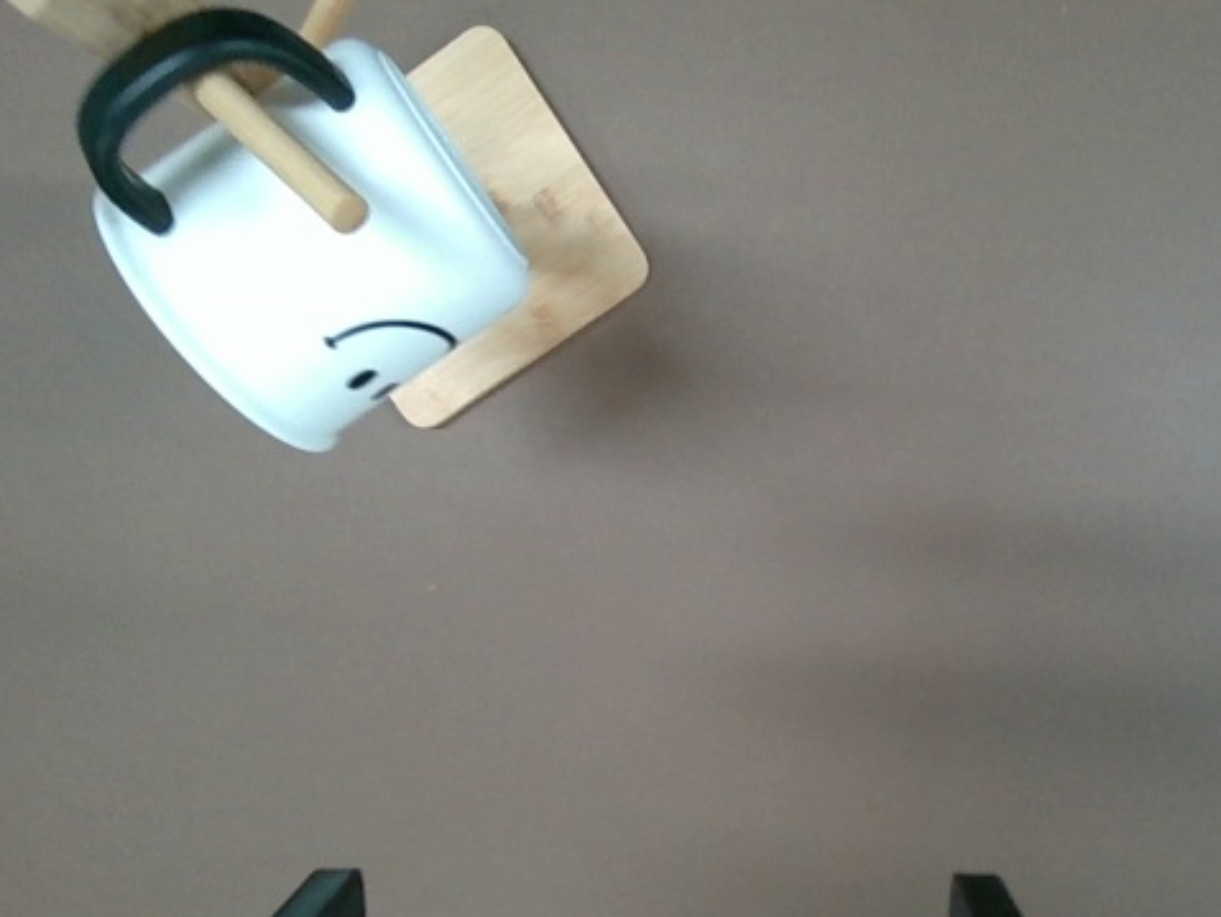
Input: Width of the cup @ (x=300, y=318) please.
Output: It measures about 9.0 cm.
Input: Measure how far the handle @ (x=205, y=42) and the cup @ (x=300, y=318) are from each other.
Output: My estimate is 6.6 cm.
